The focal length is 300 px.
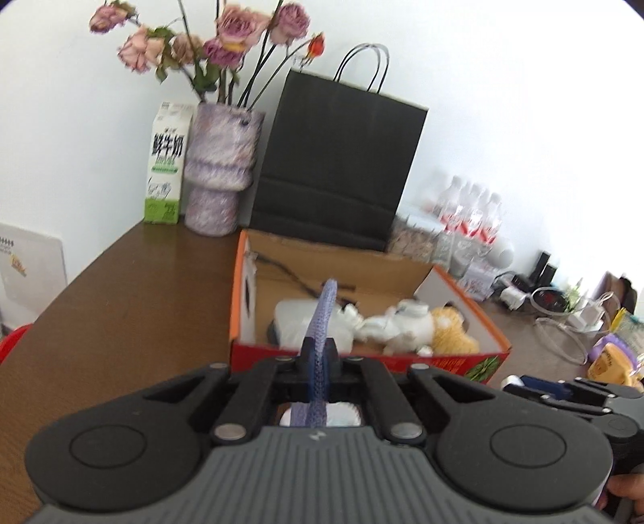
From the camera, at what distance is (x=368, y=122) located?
1.555 feet

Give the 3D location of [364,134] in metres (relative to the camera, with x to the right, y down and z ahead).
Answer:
(0.080, -0.235, 0.483)

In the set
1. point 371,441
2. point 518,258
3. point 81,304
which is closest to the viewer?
point 371,441

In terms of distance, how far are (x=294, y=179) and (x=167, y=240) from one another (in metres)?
0.253

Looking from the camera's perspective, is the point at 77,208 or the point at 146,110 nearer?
the point at 146,110

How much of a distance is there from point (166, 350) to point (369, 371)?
0.875ft

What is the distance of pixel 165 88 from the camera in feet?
1.633

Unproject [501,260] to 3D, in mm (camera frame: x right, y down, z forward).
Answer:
(464, -24, 664)

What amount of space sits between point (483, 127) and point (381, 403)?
72.9 cm

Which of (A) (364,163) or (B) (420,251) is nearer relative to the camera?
(A) (364,163)

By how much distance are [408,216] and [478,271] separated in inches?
8.30

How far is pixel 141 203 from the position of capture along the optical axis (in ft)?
2.005

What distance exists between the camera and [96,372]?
222 mm

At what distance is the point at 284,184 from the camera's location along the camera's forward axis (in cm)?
51.5

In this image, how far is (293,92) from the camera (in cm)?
44.6

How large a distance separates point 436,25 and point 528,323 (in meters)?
0.715

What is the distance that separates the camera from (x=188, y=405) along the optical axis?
6.7 centimetres

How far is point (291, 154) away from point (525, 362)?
0.559 metres

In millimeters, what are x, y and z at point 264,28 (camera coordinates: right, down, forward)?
(-80, -354, 329)

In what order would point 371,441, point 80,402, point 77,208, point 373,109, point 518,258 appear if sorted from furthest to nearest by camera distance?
point 518,258 > point 77,208 > point 373,109 > point 80,402 > point 371,441

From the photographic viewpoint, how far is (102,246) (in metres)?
0.652

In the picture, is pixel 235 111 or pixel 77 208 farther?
pixel 77 208

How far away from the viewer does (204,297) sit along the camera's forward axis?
38.2 cm
